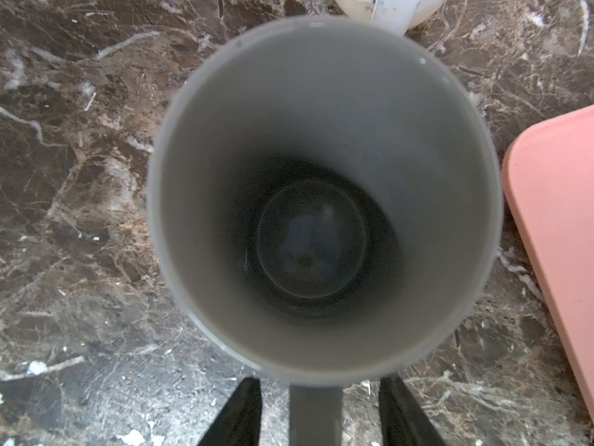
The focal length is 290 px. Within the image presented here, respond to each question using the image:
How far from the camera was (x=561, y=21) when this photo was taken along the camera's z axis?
197 millimetres

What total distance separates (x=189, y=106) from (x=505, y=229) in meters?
0.194

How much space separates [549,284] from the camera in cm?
15.8

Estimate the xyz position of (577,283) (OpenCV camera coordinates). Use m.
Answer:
(0.178, 0.036, 0.168)

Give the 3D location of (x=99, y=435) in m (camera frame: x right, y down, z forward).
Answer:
(-0.105, 0.107, 0.165)

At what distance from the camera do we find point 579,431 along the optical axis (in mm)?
159

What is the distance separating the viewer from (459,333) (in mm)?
168

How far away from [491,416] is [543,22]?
25.5 centimetres

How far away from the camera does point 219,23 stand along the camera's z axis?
0.198 metres

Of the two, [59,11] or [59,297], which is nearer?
[59,297]

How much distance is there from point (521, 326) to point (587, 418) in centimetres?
6.3

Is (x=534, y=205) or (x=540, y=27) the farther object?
(x=540, y=27)

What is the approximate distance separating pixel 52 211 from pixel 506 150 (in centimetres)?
28.5

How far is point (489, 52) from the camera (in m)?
0.194

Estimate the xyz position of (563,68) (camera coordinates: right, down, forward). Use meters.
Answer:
(0.191, -0.104, 0.192)

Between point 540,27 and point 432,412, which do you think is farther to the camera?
point 540,27

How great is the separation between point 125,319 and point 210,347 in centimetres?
5.0

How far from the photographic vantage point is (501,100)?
18.9cm

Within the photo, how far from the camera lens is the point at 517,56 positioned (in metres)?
0.193

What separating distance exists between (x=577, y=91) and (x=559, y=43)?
0.036m

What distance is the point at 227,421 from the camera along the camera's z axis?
0.074m
